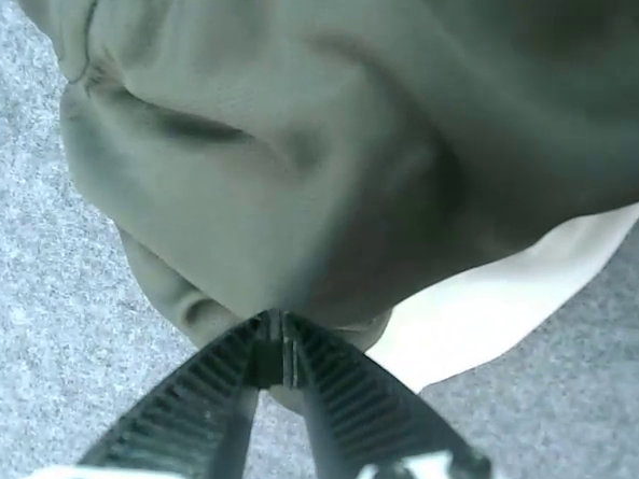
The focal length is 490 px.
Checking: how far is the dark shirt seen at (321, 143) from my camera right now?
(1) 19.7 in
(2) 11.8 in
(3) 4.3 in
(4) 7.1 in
3
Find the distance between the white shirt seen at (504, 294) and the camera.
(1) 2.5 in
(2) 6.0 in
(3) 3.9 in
2
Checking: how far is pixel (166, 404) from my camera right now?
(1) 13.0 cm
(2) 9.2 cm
2
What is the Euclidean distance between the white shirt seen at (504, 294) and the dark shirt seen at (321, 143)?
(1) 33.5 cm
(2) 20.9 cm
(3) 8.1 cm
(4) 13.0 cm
3
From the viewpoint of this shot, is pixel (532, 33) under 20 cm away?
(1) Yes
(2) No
1
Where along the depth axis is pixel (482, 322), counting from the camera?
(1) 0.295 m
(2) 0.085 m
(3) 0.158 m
3
